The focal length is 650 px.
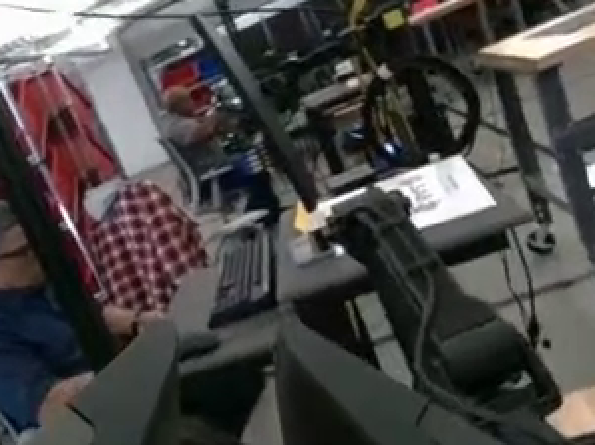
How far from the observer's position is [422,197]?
61.13 inches

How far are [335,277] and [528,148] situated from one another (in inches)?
113.85

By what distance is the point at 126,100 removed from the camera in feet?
14.23

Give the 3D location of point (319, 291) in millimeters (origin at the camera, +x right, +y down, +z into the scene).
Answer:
(35, 128, 1230)

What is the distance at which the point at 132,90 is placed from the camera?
4.35 m

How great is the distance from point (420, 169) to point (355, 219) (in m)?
1.06

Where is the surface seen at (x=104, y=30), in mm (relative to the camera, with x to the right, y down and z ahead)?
(-1315, -1315, 4292)

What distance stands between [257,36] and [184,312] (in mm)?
3350

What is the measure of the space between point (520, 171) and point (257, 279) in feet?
8.91

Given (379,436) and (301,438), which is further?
(301,438)

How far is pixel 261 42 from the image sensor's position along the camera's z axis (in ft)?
14.93

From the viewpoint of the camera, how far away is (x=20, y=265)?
1.56 meters

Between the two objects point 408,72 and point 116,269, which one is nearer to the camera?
point 408,72

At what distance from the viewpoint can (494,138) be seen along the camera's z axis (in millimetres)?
4012

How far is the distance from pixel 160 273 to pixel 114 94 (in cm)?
230.2

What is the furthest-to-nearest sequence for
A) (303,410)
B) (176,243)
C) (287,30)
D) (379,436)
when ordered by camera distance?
(287,30), (176,243), (303,410), (379,436)

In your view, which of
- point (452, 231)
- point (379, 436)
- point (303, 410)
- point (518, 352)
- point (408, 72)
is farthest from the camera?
point (408, 72)

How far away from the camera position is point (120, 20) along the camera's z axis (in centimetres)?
430.3

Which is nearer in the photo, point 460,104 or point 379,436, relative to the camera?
point 379,436

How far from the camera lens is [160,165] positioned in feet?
14.50

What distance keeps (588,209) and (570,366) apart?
0.94 m

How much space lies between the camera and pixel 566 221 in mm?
3765

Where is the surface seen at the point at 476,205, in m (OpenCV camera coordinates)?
(0.350, -0.033, 1.406)
